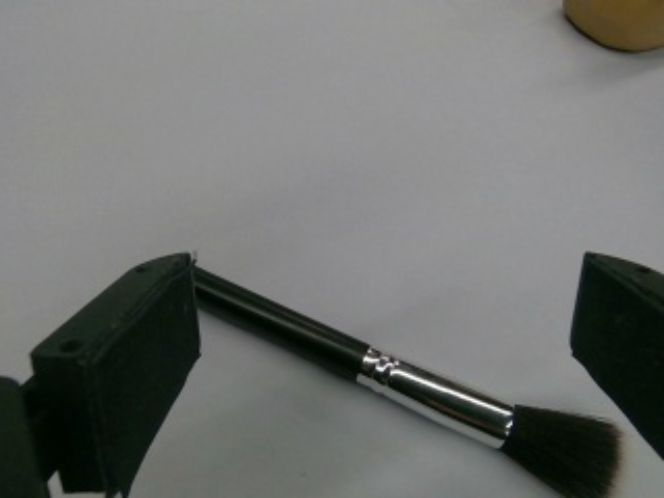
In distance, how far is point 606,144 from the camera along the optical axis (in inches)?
8.40

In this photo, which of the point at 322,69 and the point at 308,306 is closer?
the point at 308,306

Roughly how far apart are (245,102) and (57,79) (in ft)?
0.318

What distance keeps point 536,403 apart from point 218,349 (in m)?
0.104

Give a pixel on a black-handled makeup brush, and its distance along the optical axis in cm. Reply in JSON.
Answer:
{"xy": [397, 382], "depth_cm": 13.7}

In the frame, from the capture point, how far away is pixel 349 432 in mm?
135

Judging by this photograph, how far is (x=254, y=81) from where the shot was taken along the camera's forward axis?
232mm

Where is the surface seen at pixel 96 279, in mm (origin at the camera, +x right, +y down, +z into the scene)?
(-84, 11, 162)

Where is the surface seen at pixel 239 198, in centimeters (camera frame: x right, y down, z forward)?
(-3.8, -2.1, 18.7)

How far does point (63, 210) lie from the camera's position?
179 mm

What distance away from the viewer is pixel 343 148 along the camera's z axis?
0.205m

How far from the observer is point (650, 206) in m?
0.192

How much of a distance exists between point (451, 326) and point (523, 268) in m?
0.040

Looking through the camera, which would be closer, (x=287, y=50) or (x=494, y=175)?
(x=494, y=175)

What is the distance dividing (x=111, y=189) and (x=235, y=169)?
0.168ft

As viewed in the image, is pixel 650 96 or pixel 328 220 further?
pixel 650 96

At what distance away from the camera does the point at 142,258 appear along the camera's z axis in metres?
0.168

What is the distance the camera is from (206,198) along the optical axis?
0.610 ft
